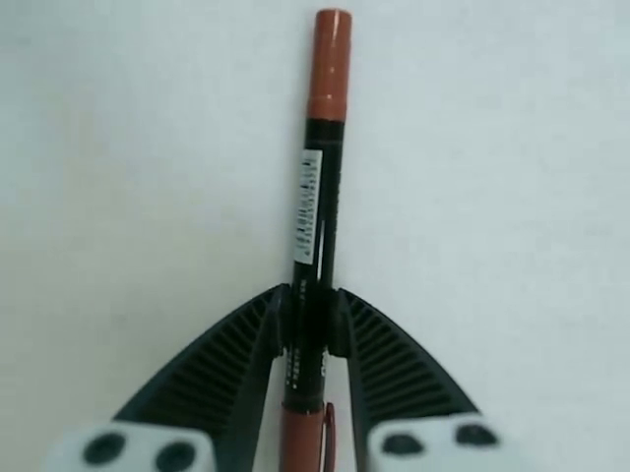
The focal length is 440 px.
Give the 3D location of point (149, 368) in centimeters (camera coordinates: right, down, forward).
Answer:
(-6.0, 4.5, 15.3)

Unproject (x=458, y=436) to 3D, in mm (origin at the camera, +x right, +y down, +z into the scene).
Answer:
(24, 37, 82)

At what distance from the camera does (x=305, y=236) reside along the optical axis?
138 millimetres

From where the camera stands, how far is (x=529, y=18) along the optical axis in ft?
0.441

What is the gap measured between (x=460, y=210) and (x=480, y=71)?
4.4cm

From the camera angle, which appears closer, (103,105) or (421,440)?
(421,440)

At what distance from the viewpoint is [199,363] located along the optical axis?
10.1 cm

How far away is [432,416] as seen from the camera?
0.088m

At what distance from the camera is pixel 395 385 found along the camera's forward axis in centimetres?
9.6

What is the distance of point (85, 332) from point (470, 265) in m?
0.132

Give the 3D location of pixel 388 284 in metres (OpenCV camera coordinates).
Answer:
(0.022, 0.017, 0.151)

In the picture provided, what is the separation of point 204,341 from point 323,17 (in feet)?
0.317

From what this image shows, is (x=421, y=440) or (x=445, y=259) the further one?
(x=445, y=259)

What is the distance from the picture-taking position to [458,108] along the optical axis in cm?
14.1

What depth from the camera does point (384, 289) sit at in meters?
0.152

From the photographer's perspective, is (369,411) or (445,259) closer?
(369,411)

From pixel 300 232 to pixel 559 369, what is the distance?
0.106m

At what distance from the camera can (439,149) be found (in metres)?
0.144

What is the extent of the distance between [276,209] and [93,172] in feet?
0.189

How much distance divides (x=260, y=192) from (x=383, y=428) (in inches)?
3.28

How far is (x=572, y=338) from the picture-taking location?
0.157 meters
